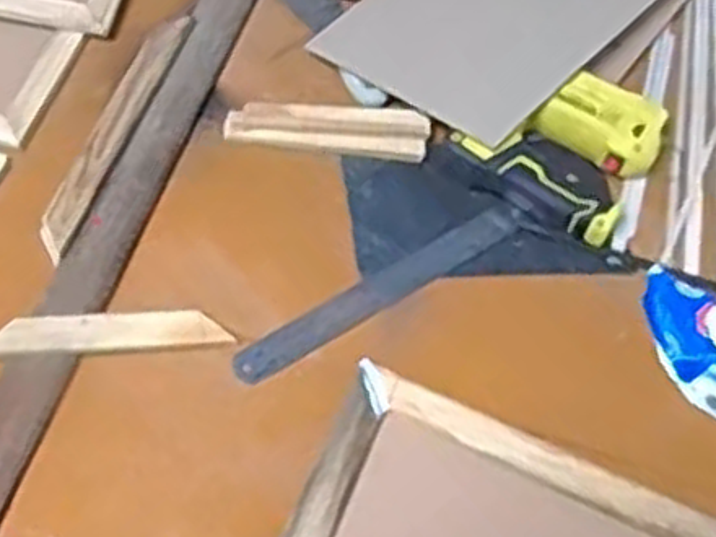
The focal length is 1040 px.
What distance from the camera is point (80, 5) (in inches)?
37.81

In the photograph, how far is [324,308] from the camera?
2.835 ft

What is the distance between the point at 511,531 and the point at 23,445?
34.8 centimetres

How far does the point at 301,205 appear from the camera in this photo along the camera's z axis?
35.62 inches

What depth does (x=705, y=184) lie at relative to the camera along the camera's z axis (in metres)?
0.954

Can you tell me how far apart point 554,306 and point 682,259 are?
118mm

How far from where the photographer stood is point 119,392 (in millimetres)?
789

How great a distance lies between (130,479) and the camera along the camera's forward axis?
763 millimetres

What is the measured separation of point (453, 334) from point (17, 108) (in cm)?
43.4

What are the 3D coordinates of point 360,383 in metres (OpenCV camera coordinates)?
(-0.003, 0.084, 0.816)

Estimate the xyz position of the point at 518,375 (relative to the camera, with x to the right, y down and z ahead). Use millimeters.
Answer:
(115, 78, 851)

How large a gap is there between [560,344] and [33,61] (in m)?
0.525

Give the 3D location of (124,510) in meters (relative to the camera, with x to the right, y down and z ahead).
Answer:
(-0.169, 0.172, 0.752)

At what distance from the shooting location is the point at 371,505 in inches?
30.42

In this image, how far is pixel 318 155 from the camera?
0.928 m

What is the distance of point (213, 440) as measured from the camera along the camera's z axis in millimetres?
785
